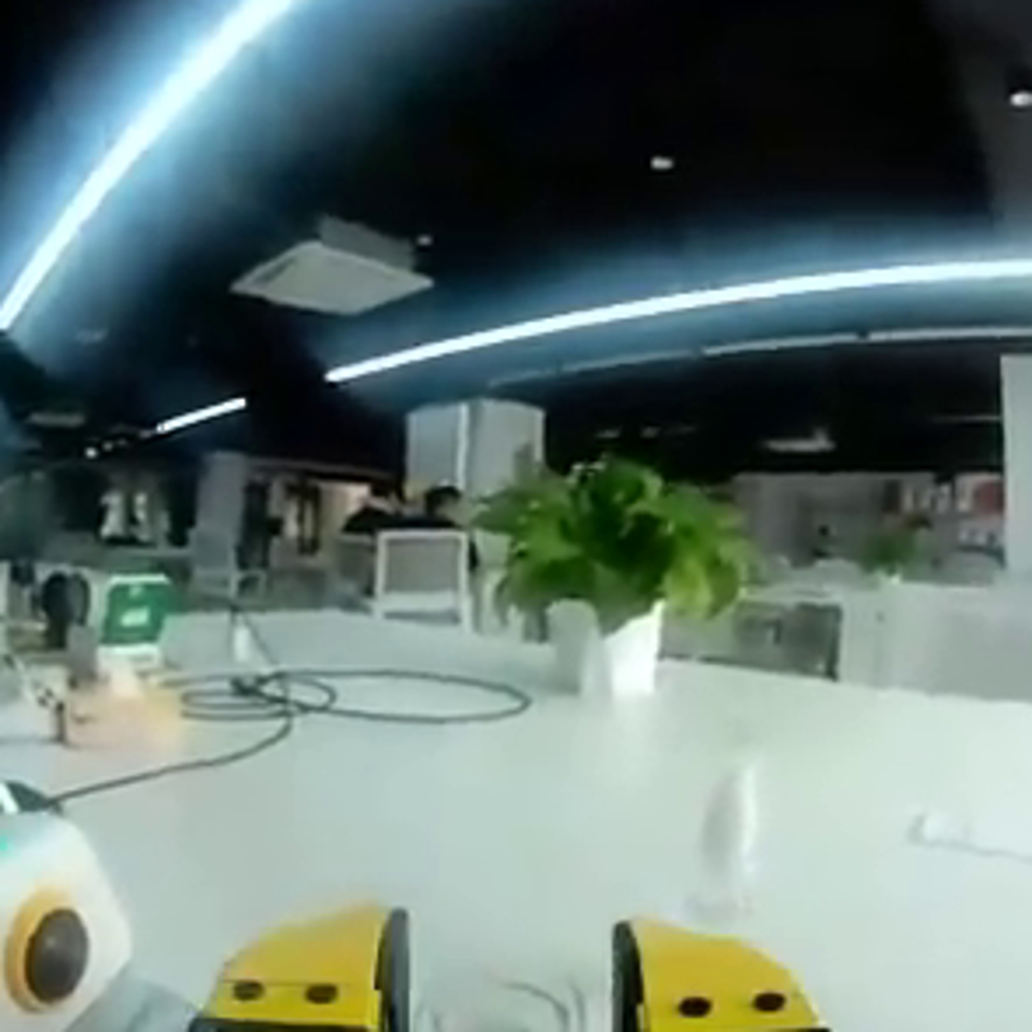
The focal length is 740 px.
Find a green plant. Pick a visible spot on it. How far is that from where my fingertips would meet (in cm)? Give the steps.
Where the fingertips would meet: at (588, 869), depth ~ 12.8 cm
Green plant: at (603, 533), depth ~ 87.9 cm
Forward = object depth - fingertip depth = 87.9 - 12.8 = 75.1 cm
Right of the fingertips ~ 7.9 cm
Down from the fingertips ~ -9.5 cm
Distance = sqrt(forward**2 + right**2 + down**2) = sqrt(75.1**2 + 7.9**2 + (-9.5)**2) = 76.1 cm
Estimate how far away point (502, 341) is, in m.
4.639
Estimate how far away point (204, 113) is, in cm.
243.7
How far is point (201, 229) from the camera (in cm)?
333.1
